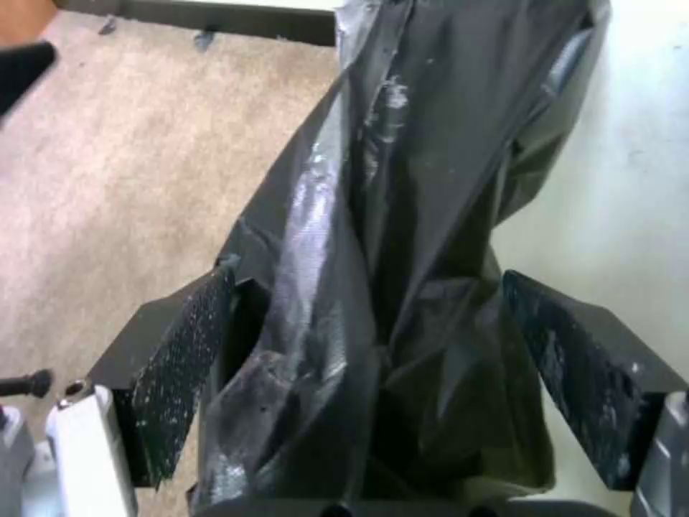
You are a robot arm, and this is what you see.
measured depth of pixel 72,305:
647 mm
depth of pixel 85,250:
695 mm
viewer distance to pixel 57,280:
687 mm
